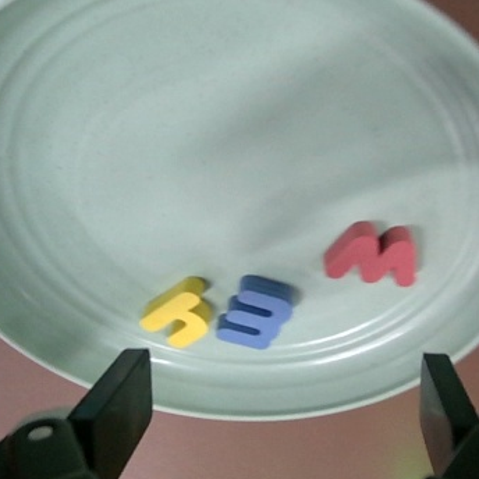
hmm, the blue E-like letter @ 256,312... left of my hand or right? left
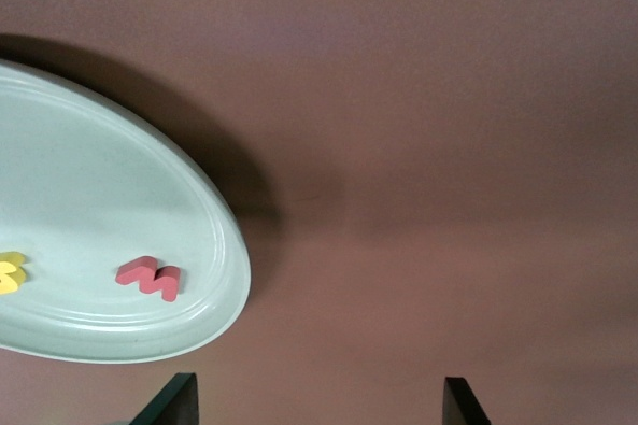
hmm, the green plate @ 221,299... left of my hand or right? left
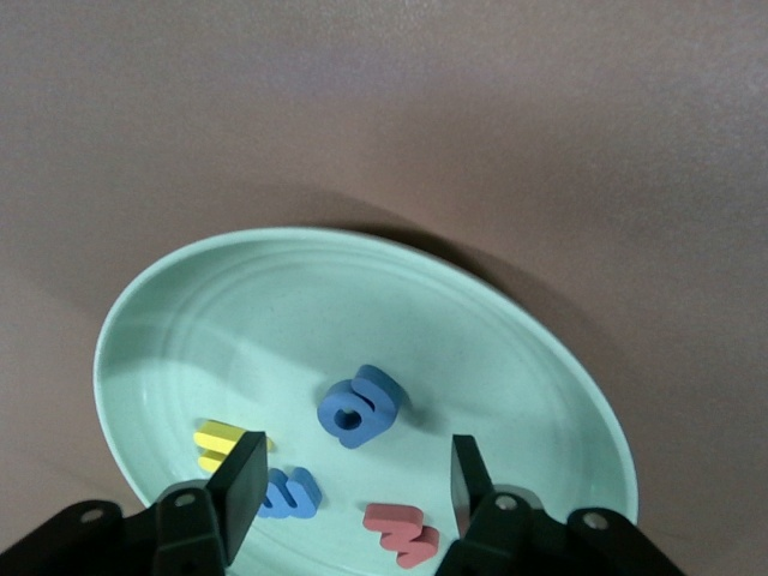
hmm, the round pale mint-green plate @ 480,325... left of my hand or right? right
